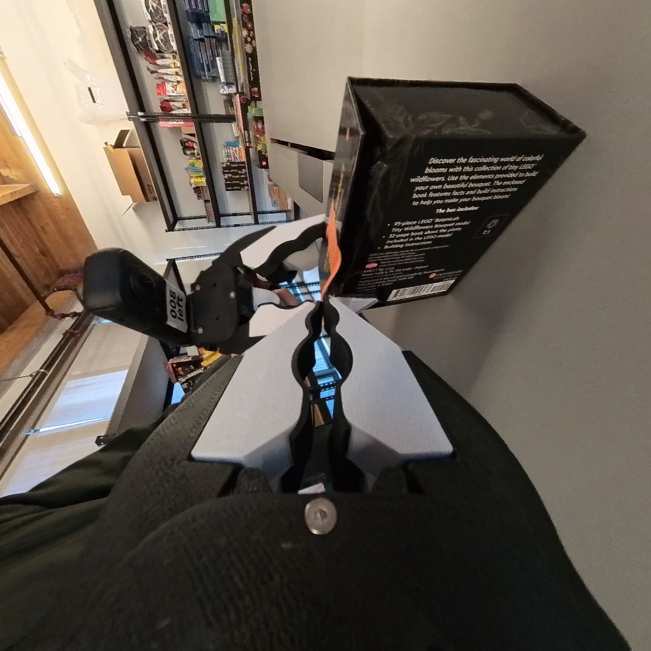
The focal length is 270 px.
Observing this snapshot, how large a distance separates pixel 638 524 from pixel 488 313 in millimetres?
138

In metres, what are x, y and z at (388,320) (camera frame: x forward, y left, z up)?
(0.367, -0.085, 0.006)

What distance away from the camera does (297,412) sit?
0.245ft

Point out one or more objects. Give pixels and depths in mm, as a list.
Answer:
- cardboard box (130, 169): 3160 mm
- orange strip (333, 253): 172 mm

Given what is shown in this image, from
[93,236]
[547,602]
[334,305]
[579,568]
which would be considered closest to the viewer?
[547,602]

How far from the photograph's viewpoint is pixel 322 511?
5.2 centimetres

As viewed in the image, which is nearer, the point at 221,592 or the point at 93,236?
the point at 221,592

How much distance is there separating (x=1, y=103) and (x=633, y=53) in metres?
4.55

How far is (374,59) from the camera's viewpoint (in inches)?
11.52

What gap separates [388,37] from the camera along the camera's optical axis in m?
0.27

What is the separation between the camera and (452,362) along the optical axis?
26.1 cm

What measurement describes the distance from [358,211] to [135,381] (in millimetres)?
2113

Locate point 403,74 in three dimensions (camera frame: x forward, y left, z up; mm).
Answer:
(255, -73, 234)

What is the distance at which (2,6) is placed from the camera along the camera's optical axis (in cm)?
254.0

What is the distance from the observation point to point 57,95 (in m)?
2.95

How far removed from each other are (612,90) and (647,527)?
0.711 ft

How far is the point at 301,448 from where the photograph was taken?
0.240 ft

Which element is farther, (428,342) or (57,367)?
(57,367)
